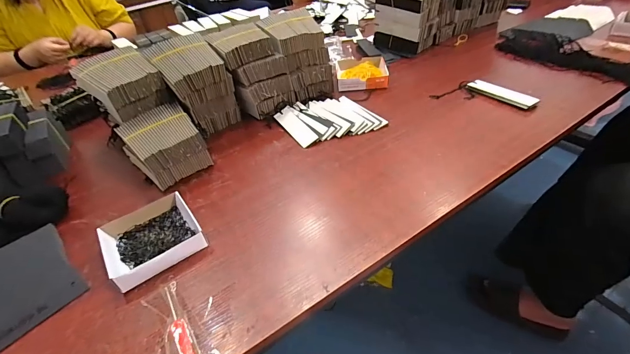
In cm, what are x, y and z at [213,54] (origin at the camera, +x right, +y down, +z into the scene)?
(-18.0, -21.7, 55.0)

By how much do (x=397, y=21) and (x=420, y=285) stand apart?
0.801 m

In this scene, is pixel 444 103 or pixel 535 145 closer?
pixel 535 145

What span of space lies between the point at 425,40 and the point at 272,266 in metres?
0.733

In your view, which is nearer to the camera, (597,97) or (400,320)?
(597,97)

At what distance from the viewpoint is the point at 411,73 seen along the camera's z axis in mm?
736

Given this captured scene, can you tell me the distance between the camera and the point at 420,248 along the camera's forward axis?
105.5cm

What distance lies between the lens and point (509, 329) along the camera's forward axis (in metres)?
0.931

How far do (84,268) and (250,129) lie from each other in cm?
34.5

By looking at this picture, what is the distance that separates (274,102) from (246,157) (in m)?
0.145

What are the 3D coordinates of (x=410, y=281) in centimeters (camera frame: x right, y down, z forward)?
(31.7, 35.0, 103.8)

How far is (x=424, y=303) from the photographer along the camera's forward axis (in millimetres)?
999

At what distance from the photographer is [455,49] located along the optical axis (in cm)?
82.4

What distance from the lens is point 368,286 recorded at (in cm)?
107.5

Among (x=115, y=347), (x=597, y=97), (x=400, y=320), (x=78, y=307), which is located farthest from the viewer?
(x=400, y=320)

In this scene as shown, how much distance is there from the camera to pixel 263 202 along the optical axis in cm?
44.5

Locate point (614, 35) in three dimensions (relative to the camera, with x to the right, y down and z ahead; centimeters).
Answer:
(75.9, -35.9, 79.0)

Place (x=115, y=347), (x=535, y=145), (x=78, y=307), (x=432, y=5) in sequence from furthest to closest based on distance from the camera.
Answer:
(x=432, y=5) > (x=535, y=145) > (x=78, y=307) > (x=115, y=347)

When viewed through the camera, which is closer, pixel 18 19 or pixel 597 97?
pixel 597 97

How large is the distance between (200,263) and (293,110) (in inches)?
13.74

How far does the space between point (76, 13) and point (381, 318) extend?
160.4cm

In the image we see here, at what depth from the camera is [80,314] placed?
0.336m

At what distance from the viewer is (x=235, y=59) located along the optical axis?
55.5cm
